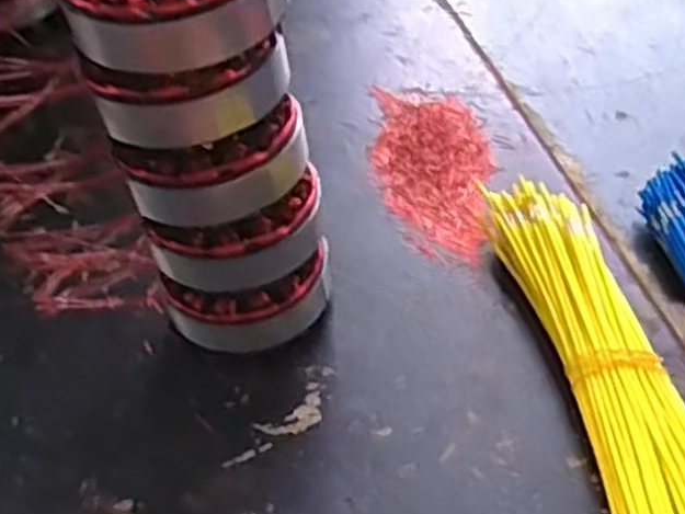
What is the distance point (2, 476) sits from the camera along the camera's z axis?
1.395ft

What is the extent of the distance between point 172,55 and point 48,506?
21.4cm

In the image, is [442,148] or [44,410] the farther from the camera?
[442,148]

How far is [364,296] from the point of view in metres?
0.479

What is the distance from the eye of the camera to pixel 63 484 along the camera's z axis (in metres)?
0.418

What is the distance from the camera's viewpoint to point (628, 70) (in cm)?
58.8

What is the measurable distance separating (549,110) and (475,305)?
0.166 meters

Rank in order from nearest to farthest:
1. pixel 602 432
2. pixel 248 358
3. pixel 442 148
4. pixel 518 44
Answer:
pixel 602 432, pixel 248 358, pixel 442 148, pixel 518 44

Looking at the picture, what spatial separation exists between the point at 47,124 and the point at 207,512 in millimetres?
321

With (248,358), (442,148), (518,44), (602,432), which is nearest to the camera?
(602,432)

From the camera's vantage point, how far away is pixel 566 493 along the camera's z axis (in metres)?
0.389

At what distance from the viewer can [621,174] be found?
1.709 feet

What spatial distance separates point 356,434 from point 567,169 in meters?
0.217

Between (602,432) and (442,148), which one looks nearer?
(602,432)

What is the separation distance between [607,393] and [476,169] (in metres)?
0.189

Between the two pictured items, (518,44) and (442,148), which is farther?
(518,44)

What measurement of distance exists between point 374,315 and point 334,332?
2.3cm

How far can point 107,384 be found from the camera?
0.459m

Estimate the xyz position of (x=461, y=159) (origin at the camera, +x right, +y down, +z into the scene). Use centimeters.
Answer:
(7.3, -5.8, 54.3)

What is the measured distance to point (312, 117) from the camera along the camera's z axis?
59.4 cm

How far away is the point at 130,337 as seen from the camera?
1.559ft

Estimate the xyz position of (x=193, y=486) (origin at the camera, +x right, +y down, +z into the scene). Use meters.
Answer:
(-0.071, 0.109, 0.413)

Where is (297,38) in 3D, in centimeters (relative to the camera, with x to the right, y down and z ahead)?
(-3.1, -15.4, 65.8)
